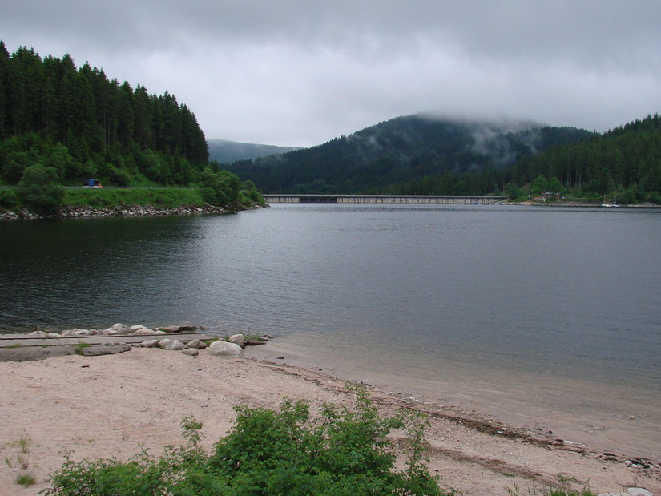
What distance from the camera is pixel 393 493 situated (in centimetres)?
683

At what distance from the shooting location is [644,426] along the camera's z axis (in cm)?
1457

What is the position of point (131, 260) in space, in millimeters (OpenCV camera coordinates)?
(-18979, 1138, 49670)

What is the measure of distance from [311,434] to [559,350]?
729 inches

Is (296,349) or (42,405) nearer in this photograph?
(42,405)

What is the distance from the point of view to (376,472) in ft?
23.5

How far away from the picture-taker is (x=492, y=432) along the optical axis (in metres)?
13.8

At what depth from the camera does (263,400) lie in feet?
51.1

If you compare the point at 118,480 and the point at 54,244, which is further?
the point at 54,244

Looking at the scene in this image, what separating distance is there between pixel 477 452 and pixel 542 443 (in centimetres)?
214

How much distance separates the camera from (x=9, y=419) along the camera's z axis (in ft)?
42.5

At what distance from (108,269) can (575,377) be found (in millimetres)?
37493

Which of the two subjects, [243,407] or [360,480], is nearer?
[360,480]

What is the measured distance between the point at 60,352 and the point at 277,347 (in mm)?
8648

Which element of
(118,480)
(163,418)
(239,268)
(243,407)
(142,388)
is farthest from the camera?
(239,268)

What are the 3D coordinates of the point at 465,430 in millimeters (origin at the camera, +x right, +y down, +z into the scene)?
(3704, 5012, 13809)

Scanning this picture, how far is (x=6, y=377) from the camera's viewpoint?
53.9 feet

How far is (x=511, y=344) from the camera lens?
23.9m

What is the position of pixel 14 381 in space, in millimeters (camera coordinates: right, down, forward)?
(-9580, 4066, 16053)

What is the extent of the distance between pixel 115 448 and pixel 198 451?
466 centimetres

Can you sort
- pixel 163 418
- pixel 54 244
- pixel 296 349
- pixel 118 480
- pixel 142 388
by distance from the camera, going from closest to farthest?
pixel 118 480, pixel 163 418, pixel 142 388, pixel 296 349, pixel 54 244

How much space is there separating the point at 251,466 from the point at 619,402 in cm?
1457

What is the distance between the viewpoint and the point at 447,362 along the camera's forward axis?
21.2 metres
